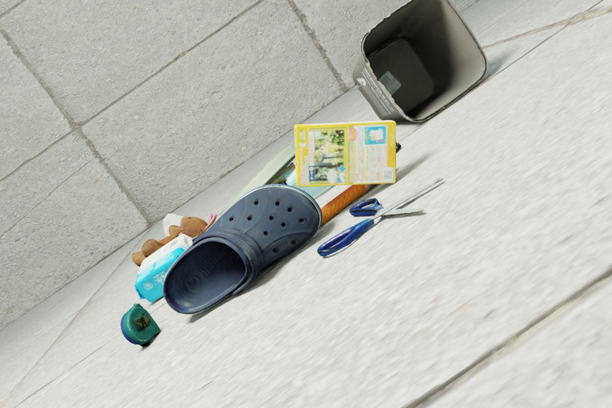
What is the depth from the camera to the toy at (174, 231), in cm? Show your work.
Opposite edges: (131, 256), (216, 213)
Real size parallel to the image plane ≈ 21.4 cm
Size in pixels = √((216 - 131)² + (256 - 213)²) = 95 px
Focal length ≈ 520 px
Depth = focal length × real size / size in pixels = 520 × 21.4 / 95 = 117.1 cm
